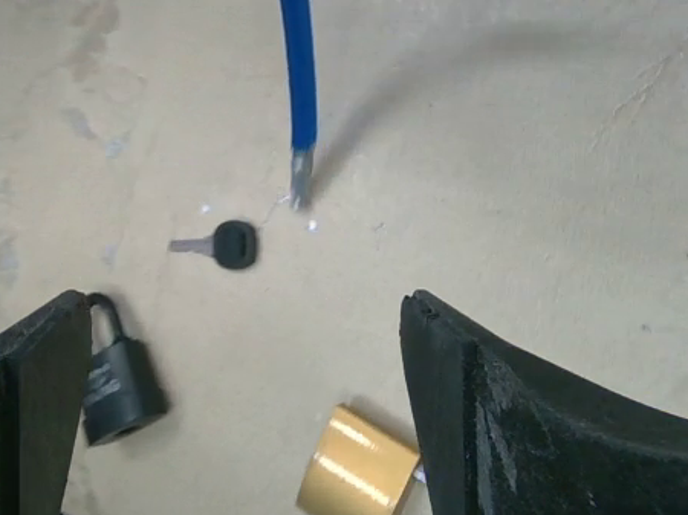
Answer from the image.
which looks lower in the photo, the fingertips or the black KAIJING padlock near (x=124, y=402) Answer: the black KAIJING padlock near (x=124, y=402)
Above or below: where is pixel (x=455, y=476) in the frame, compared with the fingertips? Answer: below
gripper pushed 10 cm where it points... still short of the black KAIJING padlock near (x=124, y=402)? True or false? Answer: false
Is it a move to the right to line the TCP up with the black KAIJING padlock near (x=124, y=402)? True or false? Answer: false
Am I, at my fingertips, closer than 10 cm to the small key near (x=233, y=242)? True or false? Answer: false
